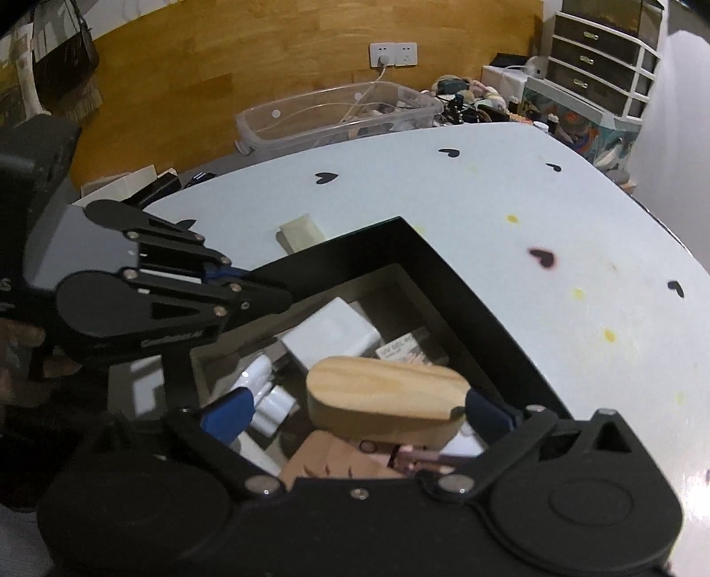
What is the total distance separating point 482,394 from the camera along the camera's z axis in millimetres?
115

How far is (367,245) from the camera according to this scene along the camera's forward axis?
0.737 feet

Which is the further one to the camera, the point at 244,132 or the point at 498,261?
the point at 244,132

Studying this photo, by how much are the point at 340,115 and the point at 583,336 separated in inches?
28.86

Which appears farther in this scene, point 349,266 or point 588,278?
point 588,278

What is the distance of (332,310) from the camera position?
0.726ft

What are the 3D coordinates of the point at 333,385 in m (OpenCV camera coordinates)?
(-0.014, 0.039, 0.166)

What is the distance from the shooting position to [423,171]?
38.3cm

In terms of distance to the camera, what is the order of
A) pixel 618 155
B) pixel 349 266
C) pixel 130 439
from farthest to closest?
1. pixel 618 155
2. pixel 349 266
3. pixel 130 439

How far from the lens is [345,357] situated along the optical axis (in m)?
0.182

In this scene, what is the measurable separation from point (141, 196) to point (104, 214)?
774mm

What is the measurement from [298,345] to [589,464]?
178mm

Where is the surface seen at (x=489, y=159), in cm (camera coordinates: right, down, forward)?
(18.1, -21.0, 40.7)

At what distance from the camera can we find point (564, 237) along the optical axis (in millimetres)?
305

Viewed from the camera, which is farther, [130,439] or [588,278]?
[588,278]

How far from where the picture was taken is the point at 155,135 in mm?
760

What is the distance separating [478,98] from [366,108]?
0.437 m

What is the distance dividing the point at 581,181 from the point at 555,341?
308mm

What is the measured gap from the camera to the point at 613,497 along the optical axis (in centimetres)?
4.1

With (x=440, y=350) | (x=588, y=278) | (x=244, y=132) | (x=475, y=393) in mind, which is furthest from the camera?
(x=244, y=132)

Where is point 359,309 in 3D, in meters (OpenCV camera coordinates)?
(-0.001, 0.000, 0.255)

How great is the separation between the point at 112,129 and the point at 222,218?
797 millimetres

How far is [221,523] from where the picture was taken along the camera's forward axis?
0.141 ft
